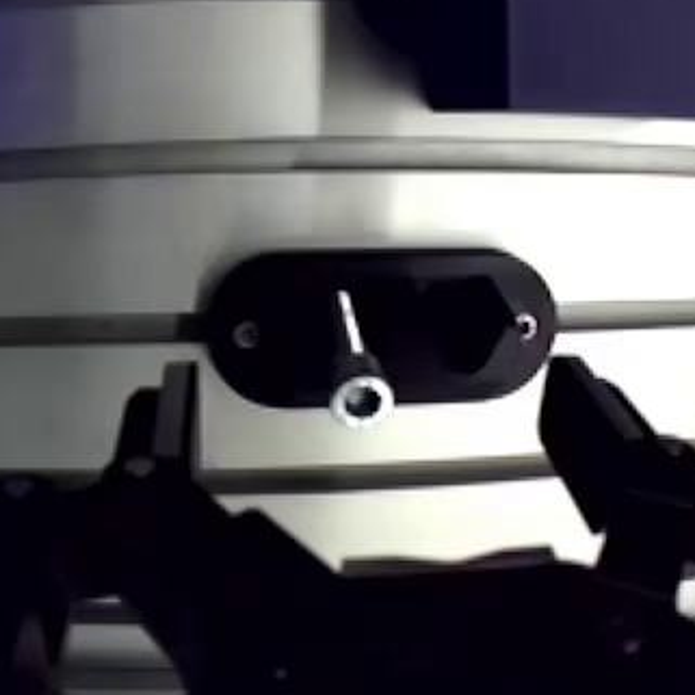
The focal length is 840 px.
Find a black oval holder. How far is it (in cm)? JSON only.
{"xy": [442, 323], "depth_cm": 23.1}
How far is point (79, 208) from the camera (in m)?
0.24
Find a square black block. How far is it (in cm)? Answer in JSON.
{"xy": [605, 1], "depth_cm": 15.9}
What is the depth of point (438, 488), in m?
0.26
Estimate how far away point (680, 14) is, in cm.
15.9
